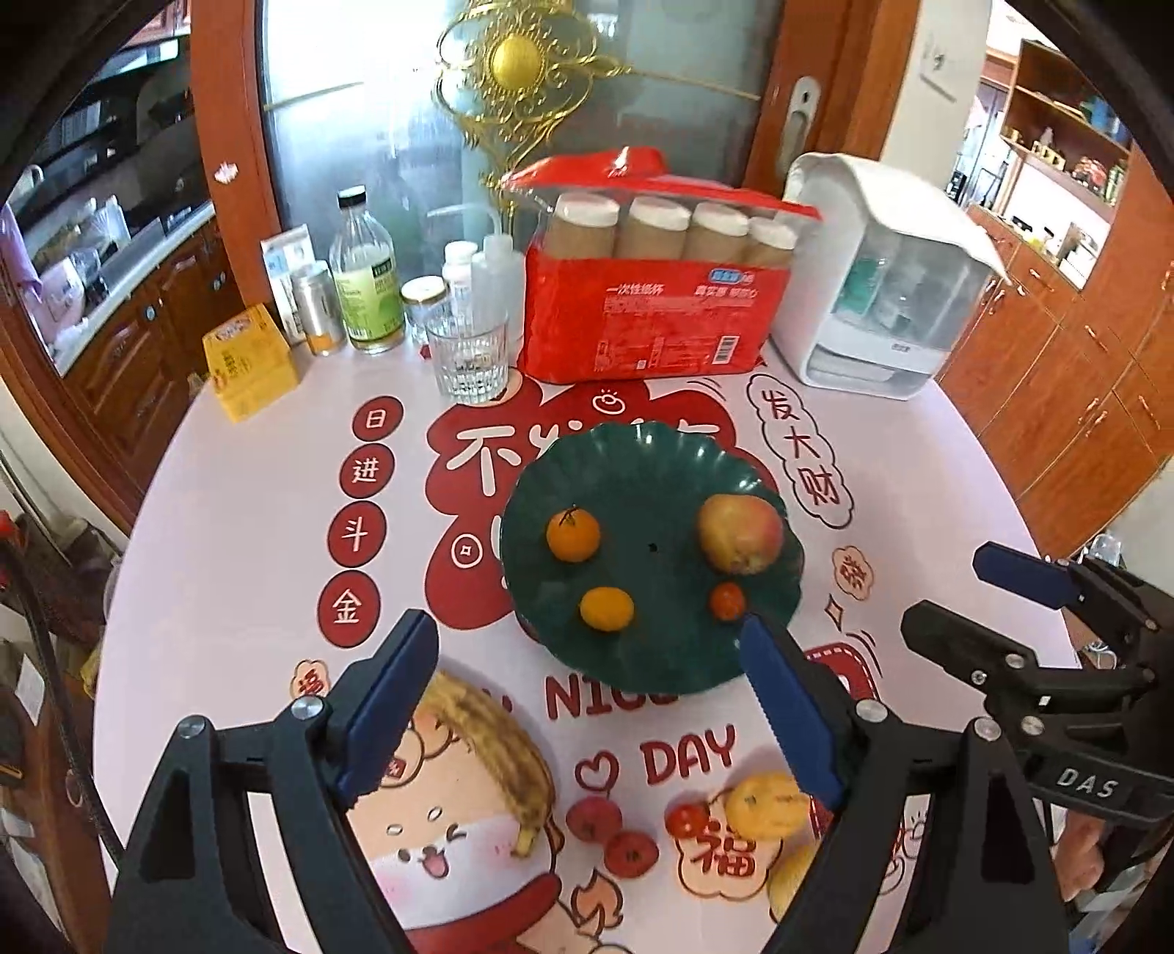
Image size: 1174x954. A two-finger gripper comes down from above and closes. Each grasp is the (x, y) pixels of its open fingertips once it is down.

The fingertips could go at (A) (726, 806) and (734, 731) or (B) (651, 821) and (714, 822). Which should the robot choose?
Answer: B

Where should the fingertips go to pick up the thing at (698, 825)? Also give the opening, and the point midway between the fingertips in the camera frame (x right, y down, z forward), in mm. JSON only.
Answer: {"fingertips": [[682, 790], [688, 848]], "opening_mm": 43, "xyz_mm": [68, 215, 240]}

